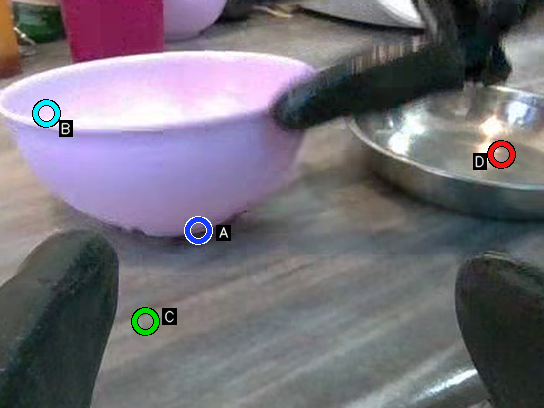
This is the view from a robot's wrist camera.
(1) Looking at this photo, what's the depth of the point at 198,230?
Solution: 9.2 inches
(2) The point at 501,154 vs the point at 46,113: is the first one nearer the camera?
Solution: Nope
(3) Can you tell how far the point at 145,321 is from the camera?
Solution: 7.7 inches
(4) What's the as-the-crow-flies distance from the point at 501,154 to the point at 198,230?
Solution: 7.7 inches
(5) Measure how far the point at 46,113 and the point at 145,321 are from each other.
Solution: 4.9 inches
